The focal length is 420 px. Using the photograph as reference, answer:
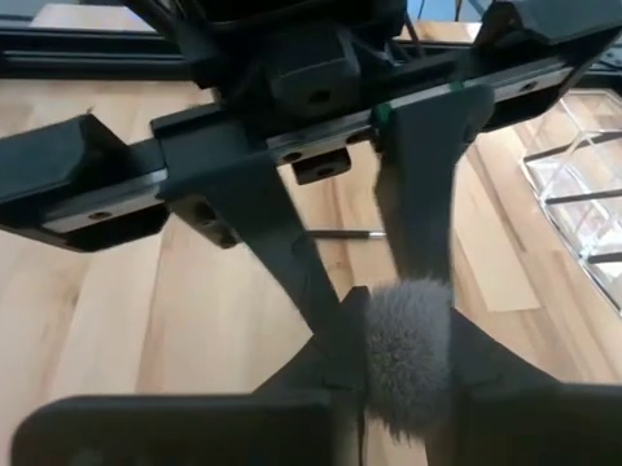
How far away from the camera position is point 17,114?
0.41m

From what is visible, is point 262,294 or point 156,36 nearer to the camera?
point 262,294

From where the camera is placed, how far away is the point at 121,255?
31.1 cm

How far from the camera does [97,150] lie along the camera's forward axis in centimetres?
11.5

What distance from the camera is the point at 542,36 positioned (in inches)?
4.17

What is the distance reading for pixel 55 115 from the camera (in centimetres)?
41.6

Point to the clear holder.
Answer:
(610, 246)

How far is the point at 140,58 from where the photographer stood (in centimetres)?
46.0

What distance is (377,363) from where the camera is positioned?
0.261 feet

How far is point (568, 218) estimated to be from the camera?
1.150 feet

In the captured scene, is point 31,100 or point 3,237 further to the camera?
point 31,100

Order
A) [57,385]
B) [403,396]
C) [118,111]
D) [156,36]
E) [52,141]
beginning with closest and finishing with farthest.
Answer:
[403,396] → [52,141] → [57,385] → [118,111] → [156,36]

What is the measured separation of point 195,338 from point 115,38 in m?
0.38

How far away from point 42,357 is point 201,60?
9.04 inches

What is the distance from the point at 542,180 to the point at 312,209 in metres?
0.22

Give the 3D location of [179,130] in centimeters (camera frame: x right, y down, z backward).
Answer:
(-3.5, -2.7, -11.6)

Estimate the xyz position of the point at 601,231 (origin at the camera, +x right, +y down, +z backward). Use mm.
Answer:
(254, -2, -344)
